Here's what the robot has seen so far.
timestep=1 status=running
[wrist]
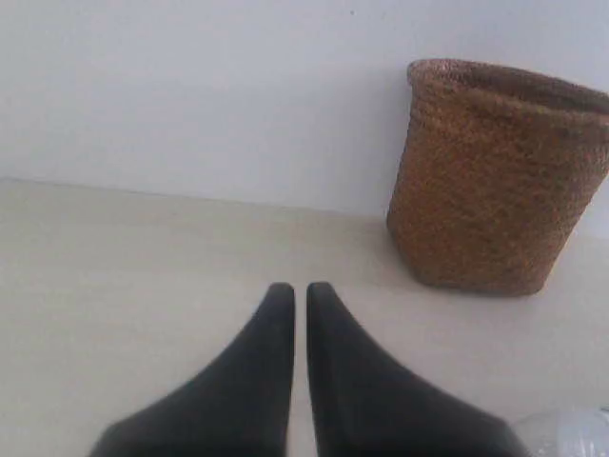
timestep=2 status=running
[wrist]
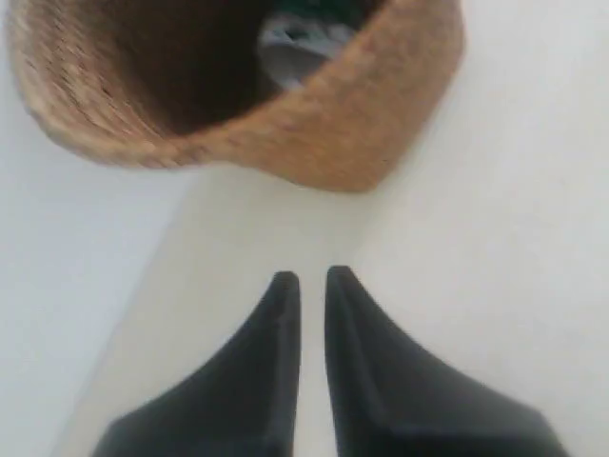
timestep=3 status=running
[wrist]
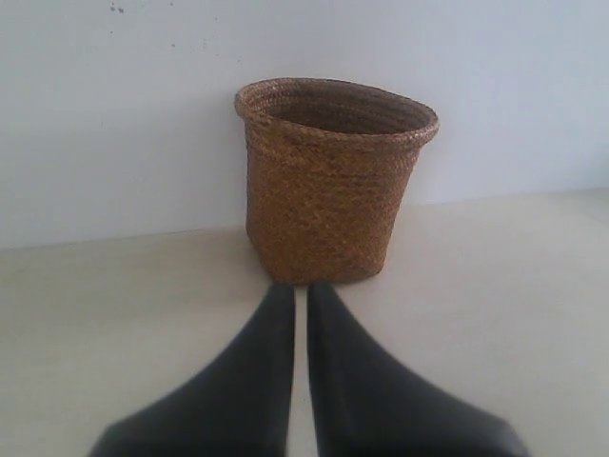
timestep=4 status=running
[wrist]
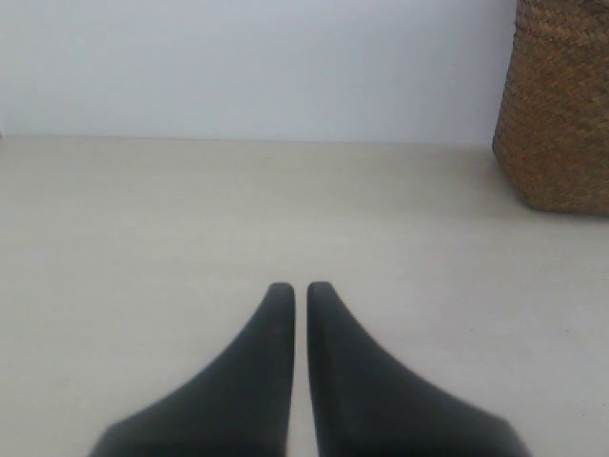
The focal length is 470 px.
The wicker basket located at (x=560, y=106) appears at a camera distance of 0.453 metres.
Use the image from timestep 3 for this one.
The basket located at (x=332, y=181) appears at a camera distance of 0.521 metres.
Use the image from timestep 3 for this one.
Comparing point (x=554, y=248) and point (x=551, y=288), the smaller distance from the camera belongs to point (x=551, y=288).
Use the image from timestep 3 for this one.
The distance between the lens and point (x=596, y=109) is 0.889 metres.
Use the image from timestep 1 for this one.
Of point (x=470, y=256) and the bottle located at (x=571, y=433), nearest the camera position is the bottle located at (x=571, y=433).
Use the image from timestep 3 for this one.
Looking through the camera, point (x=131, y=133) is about 0.621 metres away.
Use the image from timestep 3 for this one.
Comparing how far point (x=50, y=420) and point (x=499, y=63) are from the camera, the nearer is point (x=50, y=420).
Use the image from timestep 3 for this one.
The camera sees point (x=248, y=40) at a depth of 0.599 metres.
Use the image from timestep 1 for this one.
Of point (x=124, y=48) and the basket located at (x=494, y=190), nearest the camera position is the basket located at (x=494, y=190).
